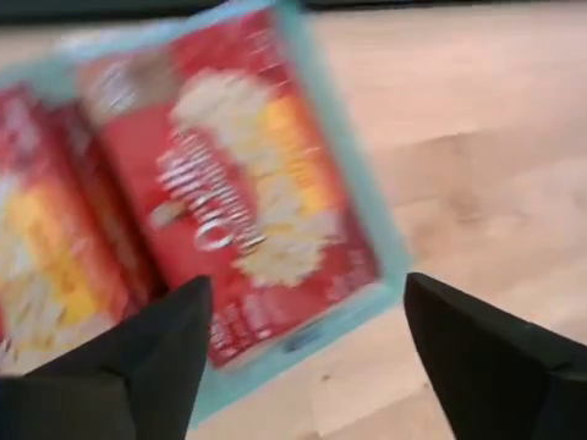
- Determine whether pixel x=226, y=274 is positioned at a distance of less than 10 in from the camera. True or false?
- True.
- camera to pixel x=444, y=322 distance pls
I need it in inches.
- 3.5 in.
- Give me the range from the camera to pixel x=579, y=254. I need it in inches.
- 14.3 in.
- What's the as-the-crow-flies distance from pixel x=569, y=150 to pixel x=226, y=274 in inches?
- 13.7 in.
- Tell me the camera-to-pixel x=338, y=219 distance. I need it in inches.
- 8.6 in.
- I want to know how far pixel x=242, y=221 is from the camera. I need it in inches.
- 7.6 in.
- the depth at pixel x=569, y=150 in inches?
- 14.5 in.
